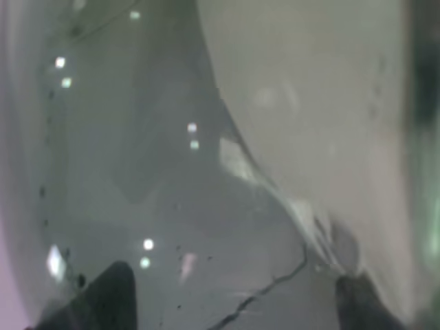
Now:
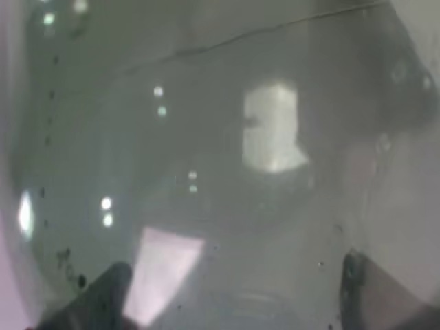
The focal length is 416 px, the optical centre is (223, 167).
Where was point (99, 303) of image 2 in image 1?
on the gripper
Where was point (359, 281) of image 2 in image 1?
on the gripper
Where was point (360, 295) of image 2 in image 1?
on the gripper
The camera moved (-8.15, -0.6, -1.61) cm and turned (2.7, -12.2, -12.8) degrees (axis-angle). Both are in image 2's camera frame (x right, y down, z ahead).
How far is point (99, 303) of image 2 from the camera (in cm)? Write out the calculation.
In image 1: it moves with the camera, so can't triangulate
Depth by eye ≈ 9.4 cm
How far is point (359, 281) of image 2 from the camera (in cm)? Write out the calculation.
In image 1: it moves with the camera, so can't triangulate
Depth by eye ≈ 10.3 cm
